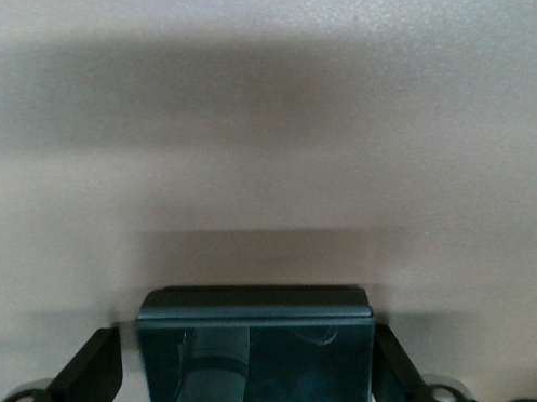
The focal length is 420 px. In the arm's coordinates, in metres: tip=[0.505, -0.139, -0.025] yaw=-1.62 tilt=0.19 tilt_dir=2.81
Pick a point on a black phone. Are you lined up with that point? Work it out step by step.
Black phone: at (253, 363)
Where the gripper would land: (244, 334)
Gap right in the picture: about 0.007 m
Gap up in the picture: about 0.015 m (measured parallel to the ground, though from here the point appears below the landing spot)
Picture right, in the arm's axes = (cos(yaw), sin(yaw)) = (cos(-1.62), sin(-1.62)) = (-0.049, -0.999)
Picture up, in the arm's axes = (-sin(yaw), cos(yaw)) = (0.999, -0.049)
Move = gap right * picture right + gap up * picture up = 0.007 * (-0.049, -0.999) + 0.015 * (0.999, -0.049) = (0.015, -0.008) m
Target = tip + move = (0.505, -0.139) + (0.015, -0.008) = (0.520, -0.147) m
Distance to move = sqrt(0.015^2 + (-0.008)^2) = 0.017 m
Lined up (within 0.02 m)? 0.017 < 0.02, so yes
